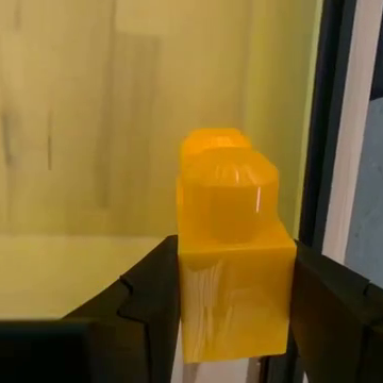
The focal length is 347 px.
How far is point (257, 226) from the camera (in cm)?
9.0
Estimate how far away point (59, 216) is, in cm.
18.3
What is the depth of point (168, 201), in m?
0.19
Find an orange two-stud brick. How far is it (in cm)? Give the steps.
Pixel: (227, 213)
Edge pixels: (177, 256), (295, 251)
Apparent span = sqrt((295 - 177)^2 + (256 - 251)^2) = 118 px
Physical span ≈ 3.1 cm
Distance from the camera = focal length * physical span / apparent span = 347 * 3.1 / 118 = 9.1 cm
